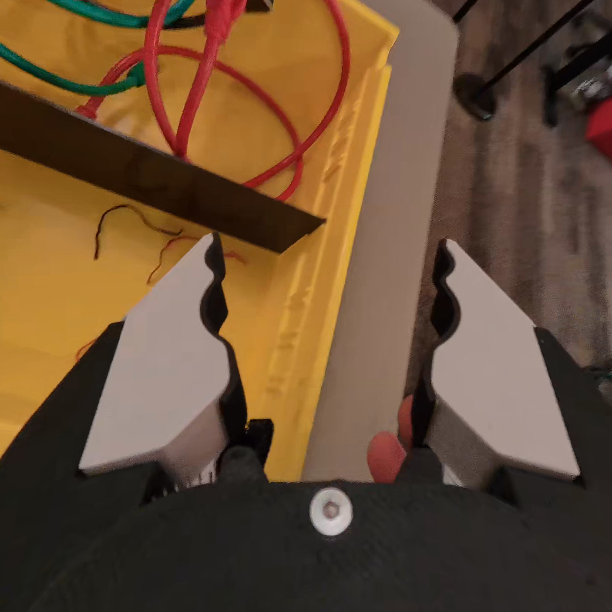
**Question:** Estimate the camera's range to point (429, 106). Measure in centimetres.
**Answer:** roughly 36.0 cm

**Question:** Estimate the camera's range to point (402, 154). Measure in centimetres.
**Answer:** roughly 33.3 cm

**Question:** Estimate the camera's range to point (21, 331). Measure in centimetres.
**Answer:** roughly 20.9 cm

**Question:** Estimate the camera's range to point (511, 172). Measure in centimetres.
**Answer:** roughly 150.8 cm

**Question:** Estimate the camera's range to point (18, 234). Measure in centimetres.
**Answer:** roughly 21.6 cm

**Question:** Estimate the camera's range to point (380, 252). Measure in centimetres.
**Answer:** roughly 30.3 cm

